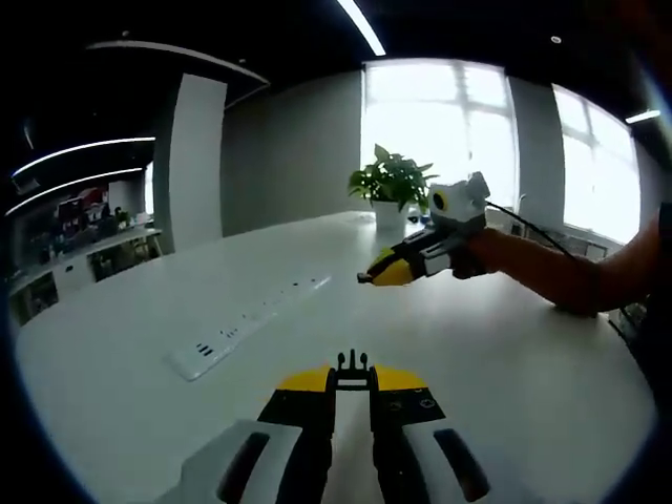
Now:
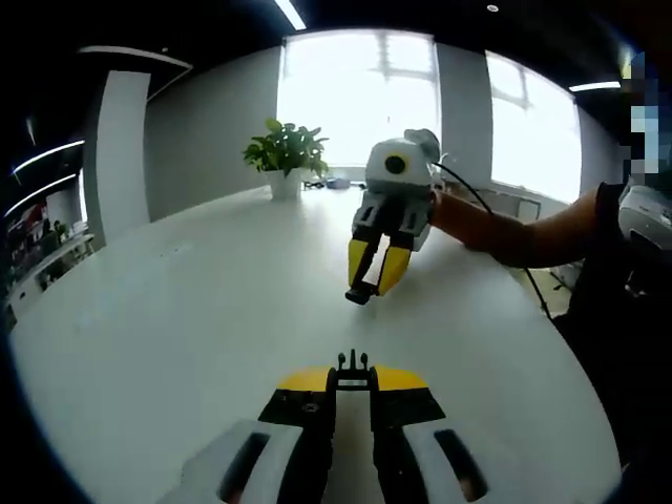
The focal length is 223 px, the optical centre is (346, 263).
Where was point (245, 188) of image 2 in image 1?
[325, 211]
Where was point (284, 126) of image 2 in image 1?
[391, 156]
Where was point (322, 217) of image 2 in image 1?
hidden
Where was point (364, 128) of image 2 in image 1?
[447, 163]
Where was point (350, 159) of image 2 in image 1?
hidden
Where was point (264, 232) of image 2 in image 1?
hidden
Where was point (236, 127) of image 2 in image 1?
[319, 149]
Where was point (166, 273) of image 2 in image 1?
[322, 312]
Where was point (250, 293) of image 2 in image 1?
[462, 349]
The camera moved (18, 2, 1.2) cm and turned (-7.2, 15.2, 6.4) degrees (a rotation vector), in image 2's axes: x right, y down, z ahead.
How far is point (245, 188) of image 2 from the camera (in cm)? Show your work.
Same point in image 1: (325, 211)
Lens distortion: too large to triangulate
Depth ≈ 212.3 cm
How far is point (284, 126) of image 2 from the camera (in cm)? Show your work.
Same point in image 1: (391, 156)
Lens distortion: too large to triangulate
Depth ≈ 79.2 cm
